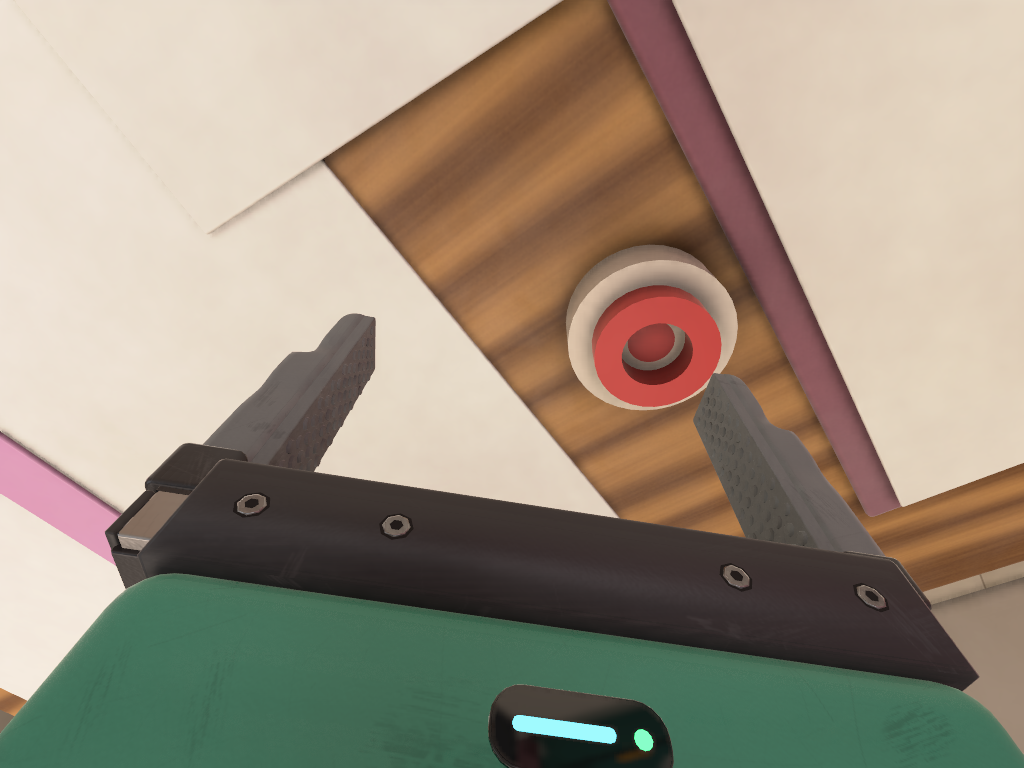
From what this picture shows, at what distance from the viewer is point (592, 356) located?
10.76 inches

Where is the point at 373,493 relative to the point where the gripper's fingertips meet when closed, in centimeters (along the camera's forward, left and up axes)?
(-8.9, 3.1, -2.1)

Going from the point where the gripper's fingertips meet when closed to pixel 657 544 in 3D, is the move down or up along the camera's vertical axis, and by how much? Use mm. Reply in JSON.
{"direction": "down", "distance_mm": 29}

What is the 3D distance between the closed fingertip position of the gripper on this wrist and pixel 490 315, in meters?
0.137

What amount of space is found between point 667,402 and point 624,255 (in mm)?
83

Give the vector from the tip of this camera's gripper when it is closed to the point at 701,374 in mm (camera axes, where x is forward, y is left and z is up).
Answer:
(93, -90, 0)

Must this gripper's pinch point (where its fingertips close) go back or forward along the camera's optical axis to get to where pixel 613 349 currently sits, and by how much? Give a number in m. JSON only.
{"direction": "forward", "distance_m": 0.088}

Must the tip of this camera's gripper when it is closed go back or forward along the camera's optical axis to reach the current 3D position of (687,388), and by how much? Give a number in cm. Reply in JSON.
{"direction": "forward", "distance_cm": 9.8}

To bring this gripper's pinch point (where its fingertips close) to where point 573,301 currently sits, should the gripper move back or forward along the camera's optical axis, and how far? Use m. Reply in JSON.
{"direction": "forward", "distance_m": 0.111}

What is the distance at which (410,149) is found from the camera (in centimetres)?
25.0

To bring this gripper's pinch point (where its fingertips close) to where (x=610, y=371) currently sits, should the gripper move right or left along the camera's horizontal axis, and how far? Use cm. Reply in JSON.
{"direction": "right", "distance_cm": 4.2}

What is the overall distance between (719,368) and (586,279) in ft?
0.292

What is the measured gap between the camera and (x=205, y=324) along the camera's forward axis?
0.304 metres

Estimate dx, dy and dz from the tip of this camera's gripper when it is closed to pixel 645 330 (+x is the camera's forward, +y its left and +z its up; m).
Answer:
(0.099, -0.062, 0.024)

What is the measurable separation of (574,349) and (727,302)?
0.082 meters

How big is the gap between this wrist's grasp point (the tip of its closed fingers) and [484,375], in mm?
150

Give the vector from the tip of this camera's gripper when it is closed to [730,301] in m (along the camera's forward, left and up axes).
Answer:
(0.088, -0.103, 0.038)

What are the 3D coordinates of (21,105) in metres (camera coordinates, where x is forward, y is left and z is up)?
(0.246, 0.246, 0.140)

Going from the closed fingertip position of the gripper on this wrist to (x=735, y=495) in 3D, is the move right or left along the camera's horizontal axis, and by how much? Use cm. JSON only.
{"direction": "right", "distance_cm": 5.1}

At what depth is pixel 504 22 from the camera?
21.2 cm
